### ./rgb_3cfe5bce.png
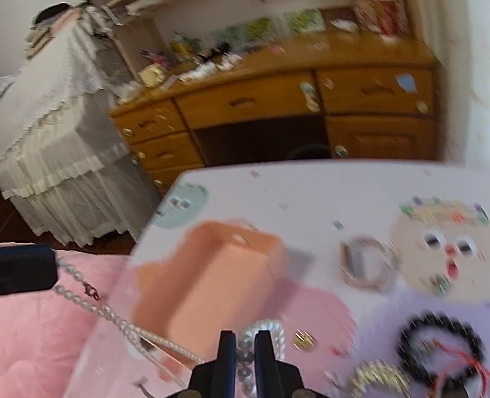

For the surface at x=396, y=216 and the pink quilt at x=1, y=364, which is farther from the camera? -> the pink quilt at x=1, y=364
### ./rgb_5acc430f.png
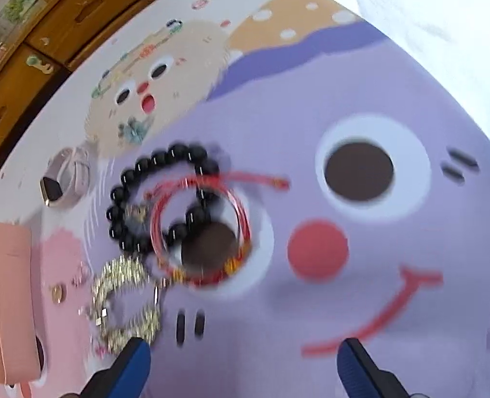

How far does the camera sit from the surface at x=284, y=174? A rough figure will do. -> ~175 millimetres
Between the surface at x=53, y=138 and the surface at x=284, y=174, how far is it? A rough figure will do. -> ~310 millimetres
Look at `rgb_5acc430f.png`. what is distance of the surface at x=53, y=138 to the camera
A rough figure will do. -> ~318 millimetres
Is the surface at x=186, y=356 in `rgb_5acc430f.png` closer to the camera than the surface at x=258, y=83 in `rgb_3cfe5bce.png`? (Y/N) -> Y
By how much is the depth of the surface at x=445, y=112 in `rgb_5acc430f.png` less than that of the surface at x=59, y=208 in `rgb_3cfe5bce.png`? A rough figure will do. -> 1416 millimetres
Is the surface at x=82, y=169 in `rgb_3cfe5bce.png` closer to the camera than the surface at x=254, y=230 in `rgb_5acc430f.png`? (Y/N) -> N
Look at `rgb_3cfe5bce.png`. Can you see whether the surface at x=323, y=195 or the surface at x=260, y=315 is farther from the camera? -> the surface at x=323, y=195
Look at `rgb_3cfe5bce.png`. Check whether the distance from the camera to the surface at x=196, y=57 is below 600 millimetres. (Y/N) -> N
